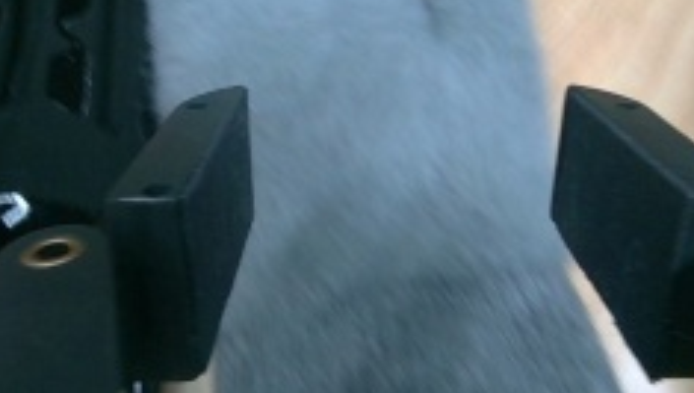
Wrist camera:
Query: Can you tell how far the spot at pixel 598,202 is from the camera (centimetres)?
Result: 9 centimeters
Query: What's the camera's distance to the spot at pixel 84,96 (centimetres)?
Result: 16 centimeters
Query: Report the depth value at the spot at pixel 243,359. Answer in centimetres.
Result: 15 centimeters
Query: In this image, which is closer: the spot at pixel 651,169 or the spot at pixel 66,110?
Result: The spot at pixel 651,169
Query: Next, the distance between the spot at pixel 16,54 and the spot at pixel 598,202. Answer in centimetres.
Result: 14 centimeters
Query: What is the direct line distance between the spot at pixel 243,359 and the spot at pixel 84,96 (centimetres)?
Result: 8 centimeters
Query: Compute the depth of the spot at pixel 16,54 in camera coordinates. Answer in centimetres.
Result: 16 centimeters
Query: If I'm looking through this camera, how far away is the spot at pixel 267,16 (centimetres)?
Result: 17 centimeters
